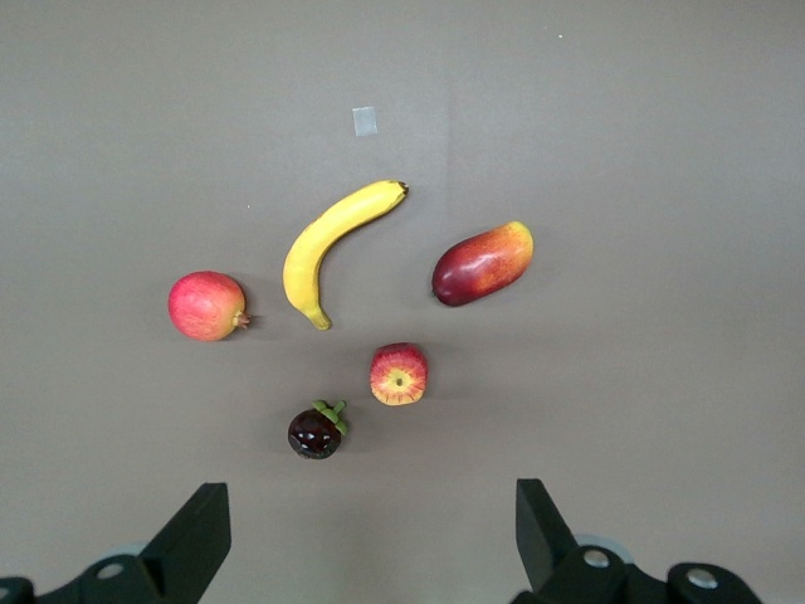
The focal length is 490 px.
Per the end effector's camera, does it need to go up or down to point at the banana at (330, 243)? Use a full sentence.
The gripper, to aim squarely at the banana at (330, 243), must move in the image up.

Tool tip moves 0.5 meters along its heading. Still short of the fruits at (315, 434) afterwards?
Nope.

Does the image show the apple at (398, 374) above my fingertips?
Yep.

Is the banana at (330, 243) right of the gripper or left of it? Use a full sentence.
Relative to the end effector, the banana at (330, 243) falls on the left.

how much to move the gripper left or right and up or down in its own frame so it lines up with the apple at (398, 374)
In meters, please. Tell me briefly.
Shift 0.001 meters to the right and 0.041 meters down.

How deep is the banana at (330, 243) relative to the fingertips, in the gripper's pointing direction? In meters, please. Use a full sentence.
Ignoring sideways offset, the banana at (330, 243) is ahead of the fingertips along the tool axis by 0.376 meters.

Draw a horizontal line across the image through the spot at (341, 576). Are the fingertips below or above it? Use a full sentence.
In the image, the fingertips are above the spot at (341, 576).

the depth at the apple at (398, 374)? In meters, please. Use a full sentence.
The distance between the lens and the apple at (398, 374) is 0.523 meters.

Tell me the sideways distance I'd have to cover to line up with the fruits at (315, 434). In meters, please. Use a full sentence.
Compared with the fingertips, the fruits at (315, 434) sit off to the side by 0.092 meters to the left.

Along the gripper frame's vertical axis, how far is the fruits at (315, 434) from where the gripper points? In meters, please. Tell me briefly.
Go 0.113 meters down.

